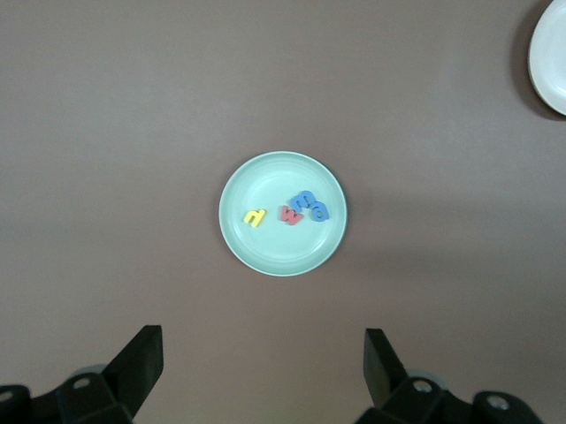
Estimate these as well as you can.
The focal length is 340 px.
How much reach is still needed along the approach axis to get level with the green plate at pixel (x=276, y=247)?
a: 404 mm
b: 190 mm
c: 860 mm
a
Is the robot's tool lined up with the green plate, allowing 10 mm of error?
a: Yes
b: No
b
